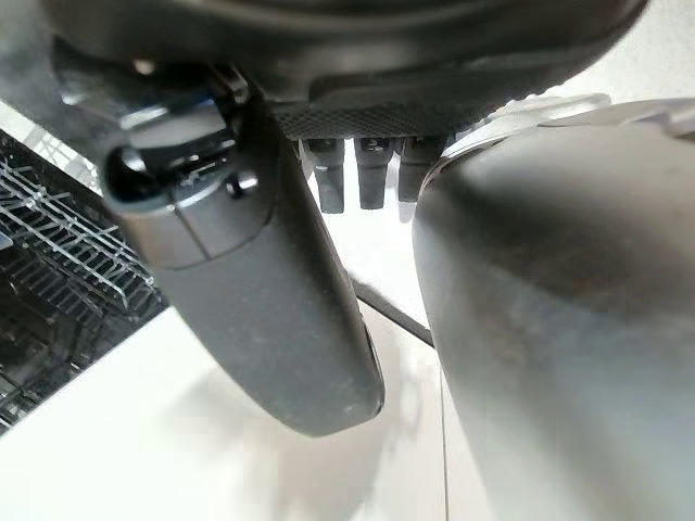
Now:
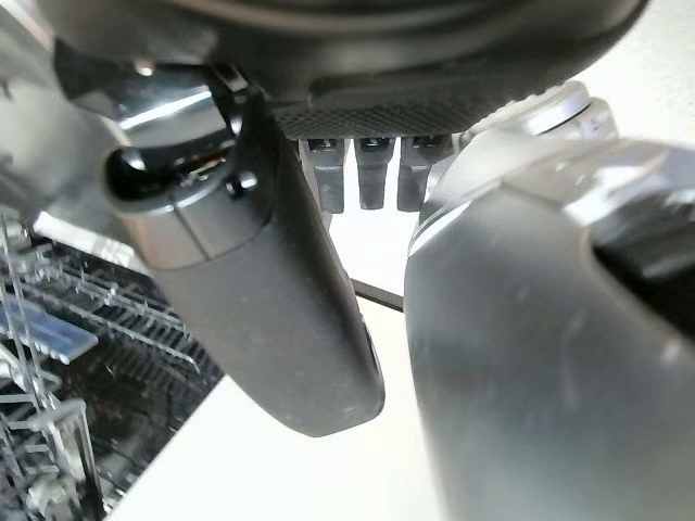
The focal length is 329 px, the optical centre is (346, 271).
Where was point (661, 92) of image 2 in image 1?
hidden
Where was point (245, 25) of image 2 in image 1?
on the gripper
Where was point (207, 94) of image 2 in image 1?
moved
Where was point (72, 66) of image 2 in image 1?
on the gripper
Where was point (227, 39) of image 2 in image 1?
on the gripper
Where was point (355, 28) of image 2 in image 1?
on the gripper
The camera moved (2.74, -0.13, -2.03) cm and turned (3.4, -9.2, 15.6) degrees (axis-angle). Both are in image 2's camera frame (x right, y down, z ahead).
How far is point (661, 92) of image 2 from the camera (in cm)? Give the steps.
In image 1: hidden, so can't triangulate
Depth ≈ 49.9 cm
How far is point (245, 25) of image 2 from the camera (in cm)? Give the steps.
In image 1: it moves with the camera, so can't triangulate
Depth ≈ 4.1 cm
